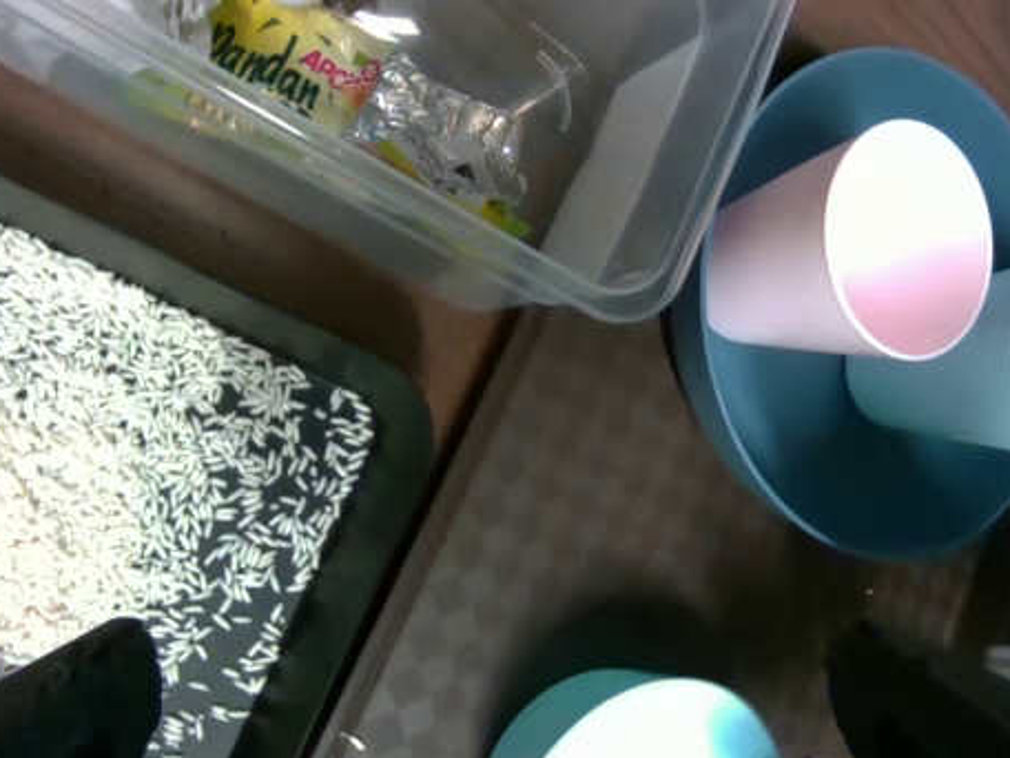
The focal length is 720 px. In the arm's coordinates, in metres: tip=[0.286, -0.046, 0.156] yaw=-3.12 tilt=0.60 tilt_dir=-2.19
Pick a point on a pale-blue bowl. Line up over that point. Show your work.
Pale-blue bowl: pixel (893, 495)
Where the gripper would land: (302, 503)
Gap right in the image: about 0.249 m
Gap up in the image: about -0.002 m
Image right, in the arm's axes = (cos(yaw), sin(yaw)) = (cos(-3.12), sin(-3.12)) = (-1.000, -0.022)
Image up, in the arm's axes = (-sin(yaw), cos(yaw)) = (0.022, -1.000)
Move = gap right * image right + gap up * image up = 0.249 * (-1.000, -0.022) + (-0.002) * (0.022, -1.000) = (-0.249, -0.003) m
Goal = tip + move = (0.286, -0.046) + (-0.249, -0.003) = (0.037, -0.049) m
Length of the move = sqrt((-0.249)^2 + (-0.003)^2) = 0.249 m
Lined up already (within 0.02 m)? 0.249 >= 0.02, so no
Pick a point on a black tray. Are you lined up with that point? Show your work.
Black tray: pixel (337, 608)
Where the gripper would land: (302, 503)
Gap right in the image: about 0.012 m
Gap up in the image: about -0.036 m
Image right, in the arm's axes = (cos(yaw), sin(yaw)) = (cos(-3.12), sin(-3.12)) = (-1.000, -0.022)
Image up, in the arm's axes = (-sin(yaw), cos(yaw)) = (0.022, -1.000)
Move = gap right * image right + gap up * image up = 0.012 * (-1.000, -0.022) + (-0.036) * (0.022, -1.000) = (-0.013, 0.036) m
Goal = tip + move = (0.286, -0.046) + (-0.013, 0.036) = (0.273, -0.010) m
Length of the move = sqrt((-0.013)^2 + 0.036^2) = 0.038 m
Lined up (within 0.02 m)? 0.038 >= 0.02, so no
